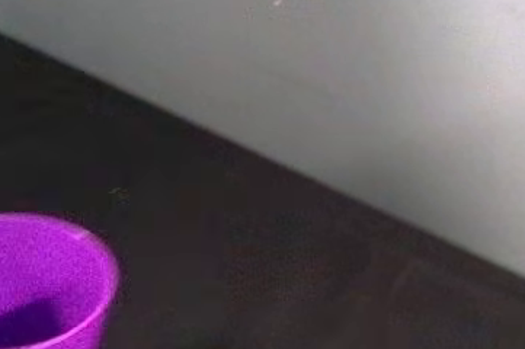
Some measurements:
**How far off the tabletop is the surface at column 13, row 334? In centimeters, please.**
4.7cm.

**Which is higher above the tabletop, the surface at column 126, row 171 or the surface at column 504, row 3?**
The surface at column 504, row 3.

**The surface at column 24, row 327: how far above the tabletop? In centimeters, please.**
5.1cm.

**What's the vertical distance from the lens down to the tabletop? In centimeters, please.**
25.6cm.

